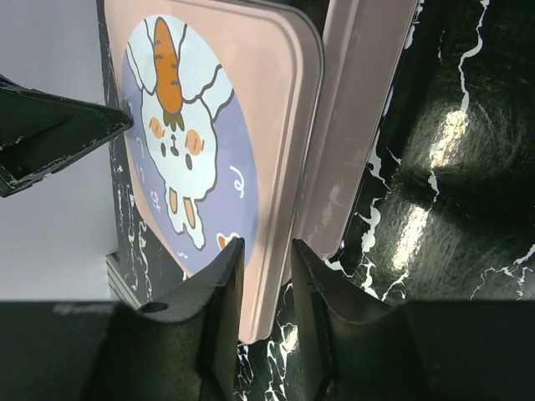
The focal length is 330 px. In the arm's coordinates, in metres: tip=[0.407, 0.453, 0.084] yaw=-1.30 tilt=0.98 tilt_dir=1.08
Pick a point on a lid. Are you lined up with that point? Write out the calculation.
Lid: pixel (218, 78)
Spot straight below the gripper: (279, 242)
Error right in the image ≈ -0.025 m
Error up in the image ≈ 0.073 m
Image right, in the arm's axes = (cos(yaw), sin(yaw)) = (cos(-1.30), sin(-1.30)) = (0.267, -0.964)
Image up, in the arm's axes = (-sin(yaw), cos(yaw)) = (0.964, 0.267)
Move = error right * image right + error up * image up = -0.025 * (0.267, -0.964) + 0.073 * (0.964, 0.267) = (0.064, 0.044) m
Target = tip + move = (0.407, 0.453) + (0.064, 0.044) = (0.471, 0.497) m
Length of the move = sqrt(0.064^2 + 0.044^2) = 0.078 m
Lined up (within 0.02 m)? 0.078 >= 0.02, so no
